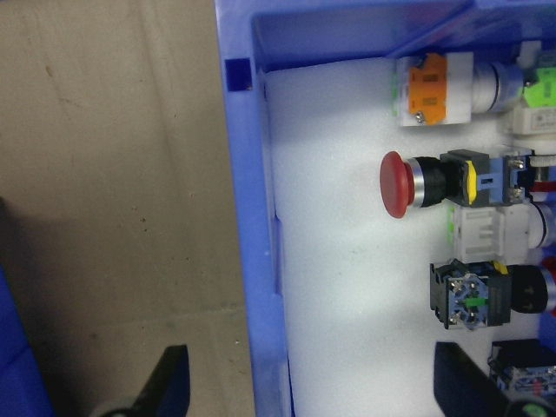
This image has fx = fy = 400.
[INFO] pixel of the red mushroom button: (395,182)
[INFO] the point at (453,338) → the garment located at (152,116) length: Not in view
